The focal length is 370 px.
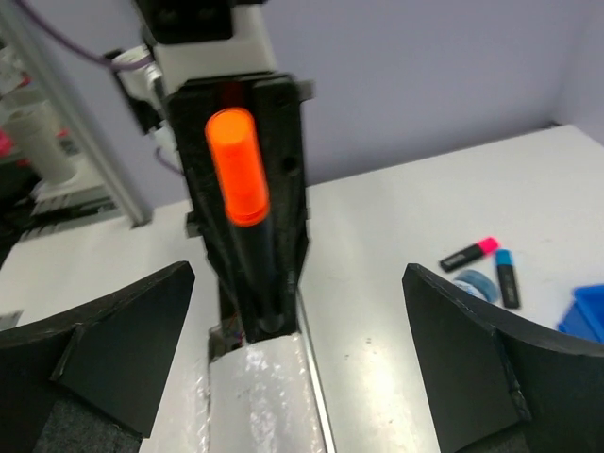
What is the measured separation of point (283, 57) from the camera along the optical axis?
675mm

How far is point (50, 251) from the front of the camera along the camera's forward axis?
801 mm

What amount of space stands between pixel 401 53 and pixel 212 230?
662 mm

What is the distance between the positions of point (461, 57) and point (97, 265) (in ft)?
2.80

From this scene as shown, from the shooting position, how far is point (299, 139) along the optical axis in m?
0.19

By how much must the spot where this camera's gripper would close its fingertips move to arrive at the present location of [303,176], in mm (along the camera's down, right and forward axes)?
(-44, 2, 48)

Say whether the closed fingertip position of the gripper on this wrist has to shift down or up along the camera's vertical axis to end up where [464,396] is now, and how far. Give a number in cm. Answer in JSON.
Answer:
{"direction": "down", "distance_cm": 2.3}

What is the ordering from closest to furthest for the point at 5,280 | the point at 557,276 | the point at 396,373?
the point at 396,373 < the point at 557,276 < the point at 5,280

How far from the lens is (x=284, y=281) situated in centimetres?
17.7

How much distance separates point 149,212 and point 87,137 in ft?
0.70

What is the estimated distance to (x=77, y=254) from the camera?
2.559 feet

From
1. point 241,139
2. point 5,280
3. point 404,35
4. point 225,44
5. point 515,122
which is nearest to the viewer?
point 241,139

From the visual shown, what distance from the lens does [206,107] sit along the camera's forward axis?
0.18 m

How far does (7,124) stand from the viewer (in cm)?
89.7

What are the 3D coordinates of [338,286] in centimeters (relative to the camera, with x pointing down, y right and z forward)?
(10.6, 4.8, 62.8)

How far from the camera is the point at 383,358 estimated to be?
20.76 inches

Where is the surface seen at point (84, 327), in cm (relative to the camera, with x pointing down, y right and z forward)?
(2.3, -5.1, 8.2)

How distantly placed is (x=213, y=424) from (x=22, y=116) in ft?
2.89

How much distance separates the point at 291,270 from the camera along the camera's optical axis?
18.4cm

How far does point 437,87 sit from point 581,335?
21.34 inches

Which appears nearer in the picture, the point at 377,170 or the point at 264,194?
the point at 264,194

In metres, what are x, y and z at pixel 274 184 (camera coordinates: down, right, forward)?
(-0.020, -0.018, 0.187)

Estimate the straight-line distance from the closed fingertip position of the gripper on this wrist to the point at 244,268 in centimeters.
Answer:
2.7

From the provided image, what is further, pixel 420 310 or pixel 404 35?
pixel 404 35

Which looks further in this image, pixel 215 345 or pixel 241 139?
pixel 215 345

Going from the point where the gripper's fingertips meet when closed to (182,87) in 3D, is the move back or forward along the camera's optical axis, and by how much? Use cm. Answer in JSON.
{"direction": "forward", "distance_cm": 3.3}

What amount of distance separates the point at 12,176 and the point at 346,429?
1.53m
